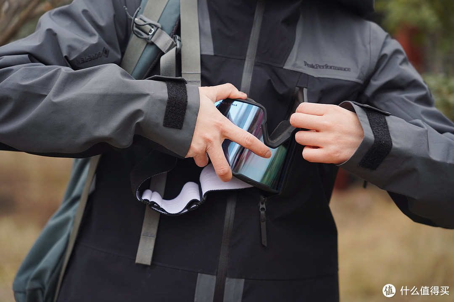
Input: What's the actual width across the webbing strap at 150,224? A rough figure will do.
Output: Roughly 0.02 meters
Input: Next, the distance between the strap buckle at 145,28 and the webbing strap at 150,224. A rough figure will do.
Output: Roughly 0.28 meters
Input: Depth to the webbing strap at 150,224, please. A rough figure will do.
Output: Roughly 0.86 meters
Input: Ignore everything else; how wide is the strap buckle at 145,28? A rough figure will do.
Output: Roughly 0.04 meters
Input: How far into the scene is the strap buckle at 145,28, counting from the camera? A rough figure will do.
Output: Roughly 0.84 meters
